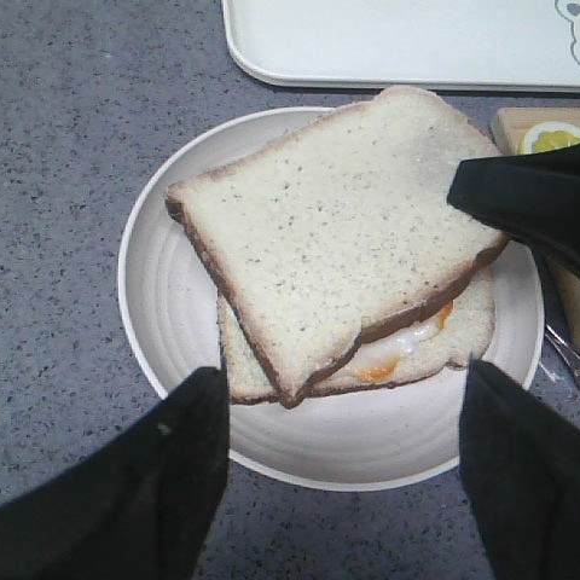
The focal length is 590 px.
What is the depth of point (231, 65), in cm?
36.7
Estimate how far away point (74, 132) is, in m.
0.32
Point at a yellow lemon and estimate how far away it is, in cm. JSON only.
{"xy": [550, 135], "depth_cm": 36.2}
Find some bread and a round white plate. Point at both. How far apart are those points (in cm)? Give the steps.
Bread: at (332, 242), depth: about 25.8 cm
Round white plate: at (388, 438), depth: about 26.2 cm
Gap in the image plane: about 9.0 cm
Depth gap = 26.2 - 25.8 = 0.4 cm
Distance = sqrt(gap in the image plane^2 + depth gap^2) = sqrt(9.0^2 + 0.4^2) = 9.0 cm
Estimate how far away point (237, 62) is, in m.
0.36
